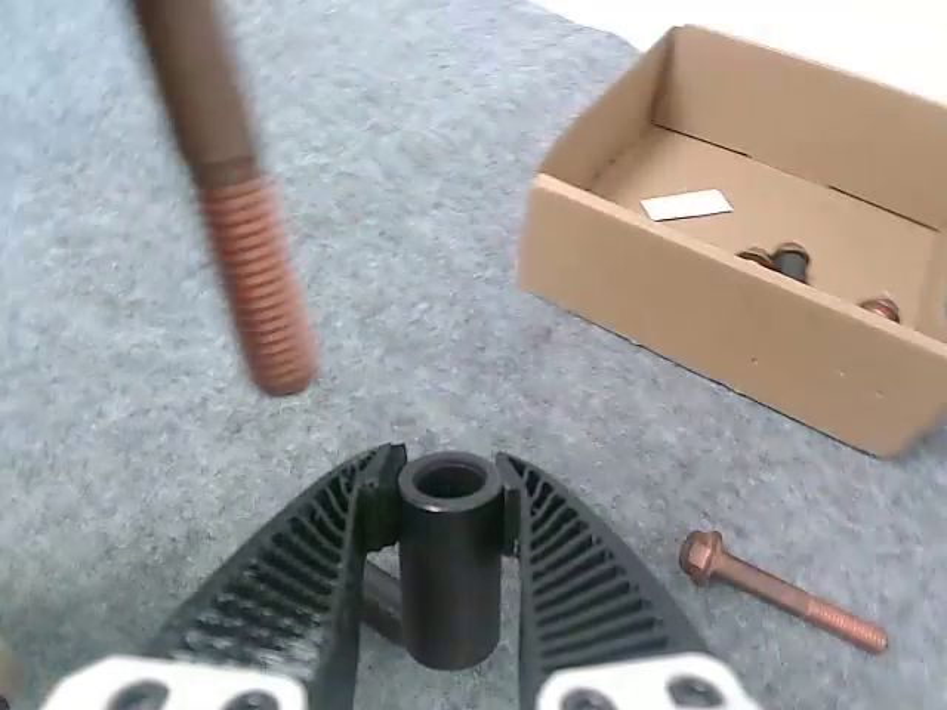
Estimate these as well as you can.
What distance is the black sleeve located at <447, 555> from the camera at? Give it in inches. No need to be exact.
5 inches.
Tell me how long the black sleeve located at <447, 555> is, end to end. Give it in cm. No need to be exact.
4 centimeters.
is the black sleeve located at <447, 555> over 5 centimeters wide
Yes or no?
No.
